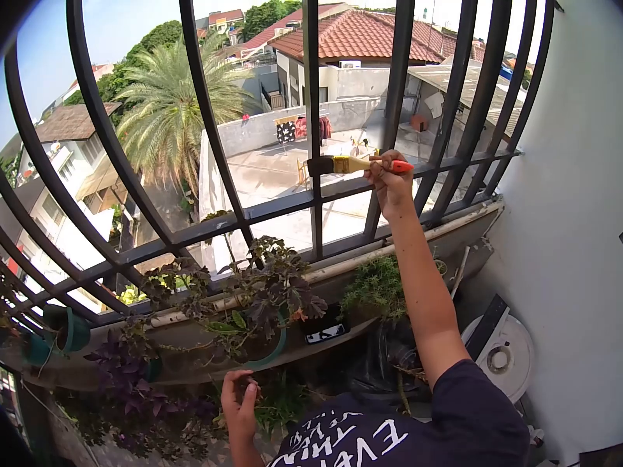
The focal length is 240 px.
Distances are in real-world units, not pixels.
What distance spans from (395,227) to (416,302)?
13.4 centimetres

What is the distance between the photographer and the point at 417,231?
0.367 m

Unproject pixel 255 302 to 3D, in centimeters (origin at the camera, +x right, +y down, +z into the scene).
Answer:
(-7.8, 9.4, 31.6)

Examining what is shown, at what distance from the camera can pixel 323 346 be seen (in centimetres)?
91.4

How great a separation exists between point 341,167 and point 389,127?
0.133 meters

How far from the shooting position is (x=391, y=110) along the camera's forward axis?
15.33 inches

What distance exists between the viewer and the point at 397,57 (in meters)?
0.313

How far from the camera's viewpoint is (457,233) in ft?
2.716

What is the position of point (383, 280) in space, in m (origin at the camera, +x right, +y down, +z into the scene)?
(0.215, 0.141, 0.684)

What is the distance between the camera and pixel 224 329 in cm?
48.9

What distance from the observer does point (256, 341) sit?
644mm

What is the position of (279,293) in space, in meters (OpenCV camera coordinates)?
(-0.043, 0.079, 0.309)

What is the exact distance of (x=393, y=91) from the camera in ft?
1.188

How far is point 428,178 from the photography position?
0.591m

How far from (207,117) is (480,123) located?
623 millimetres
